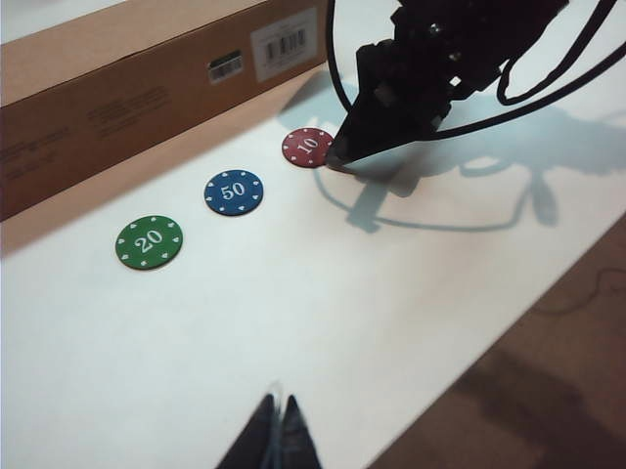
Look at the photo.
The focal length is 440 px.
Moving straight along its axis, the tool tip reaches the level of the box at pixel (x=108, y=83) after 21 centimetres.
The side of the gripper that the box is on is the left.
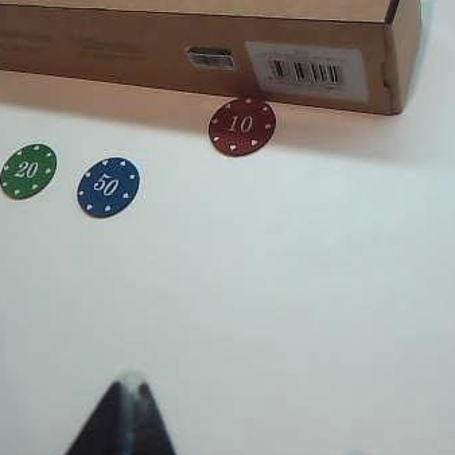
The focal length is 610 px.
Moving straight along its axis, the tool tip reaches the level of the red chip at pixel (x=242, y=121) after 24 centimetres.
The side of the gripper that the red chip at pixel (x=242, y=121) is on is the right.
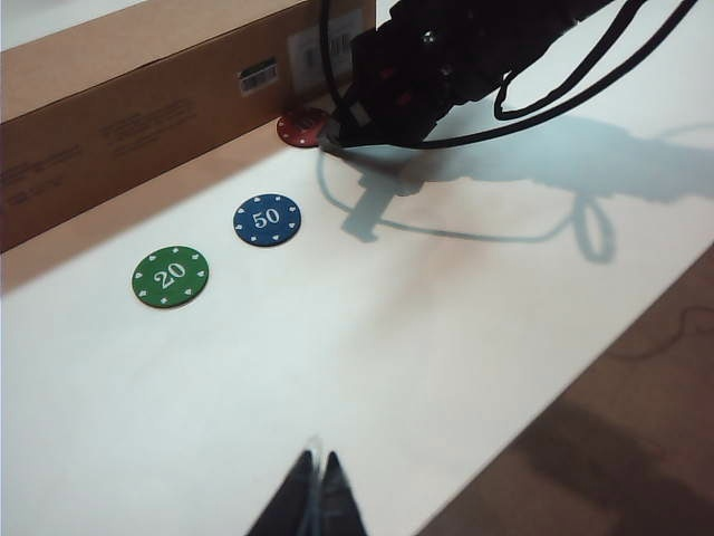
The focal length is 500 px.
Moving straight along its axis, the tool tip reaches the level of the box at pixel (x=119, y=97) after 21 centimetres.
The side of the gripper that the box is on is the left.
